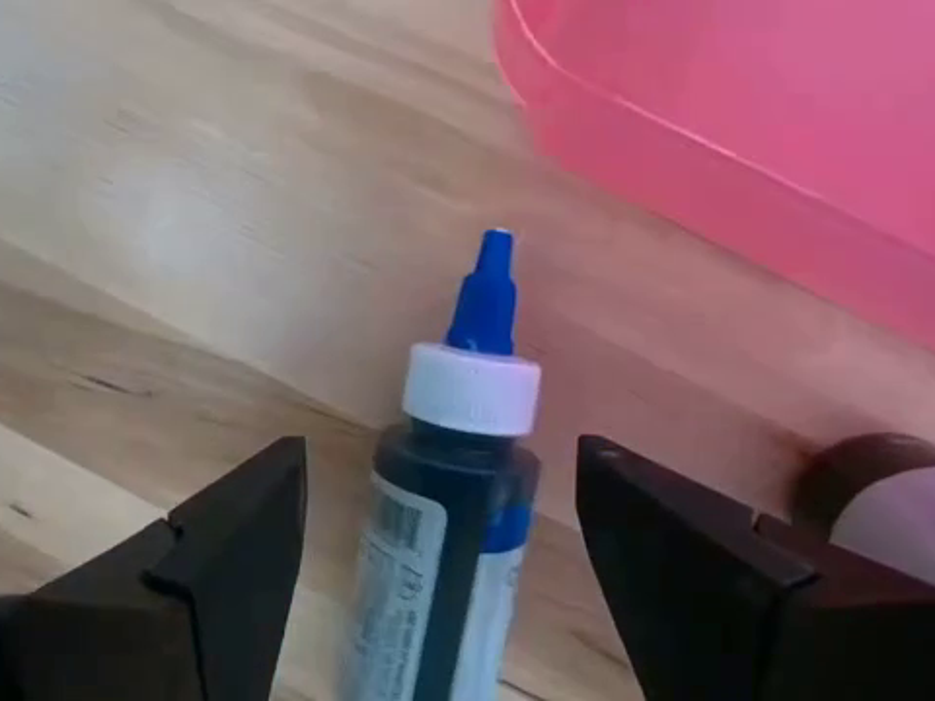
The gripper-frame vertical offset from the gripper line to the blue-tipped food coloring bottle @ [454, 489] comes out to 0.5 inches down.
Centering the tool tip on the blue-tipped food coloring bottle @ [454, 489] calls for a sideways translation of 0.1 inches to the right.
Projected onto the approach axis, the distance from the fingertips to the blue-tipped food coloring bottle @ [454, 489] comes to 0.4 inches.
